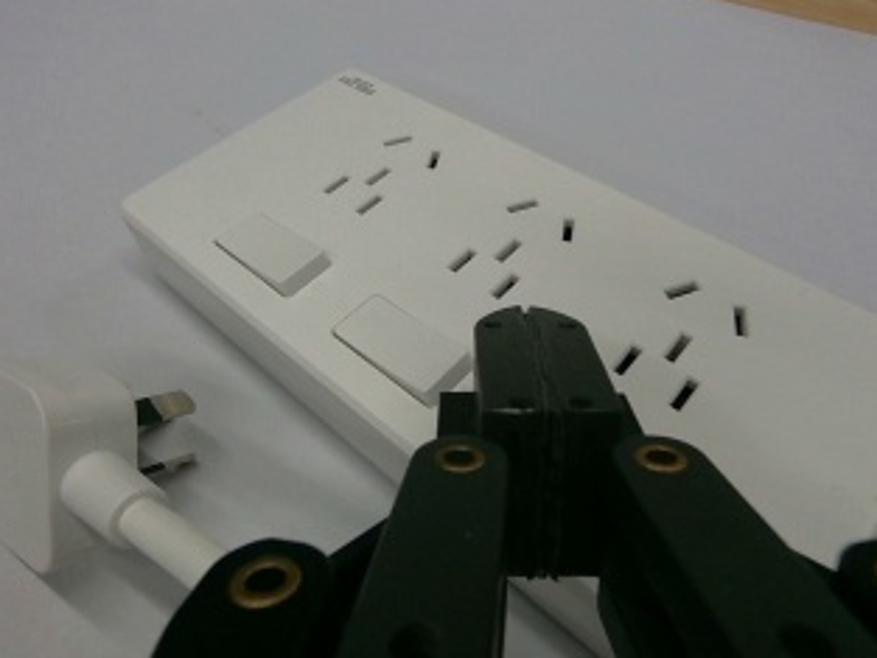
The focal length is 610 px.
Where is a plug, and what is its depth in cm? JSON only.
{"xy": [60, 418], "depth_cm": 10.3}
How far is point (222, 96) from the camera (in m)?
0.233
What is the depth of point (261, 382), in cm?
15.1
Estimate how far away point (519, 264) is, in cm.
13.9
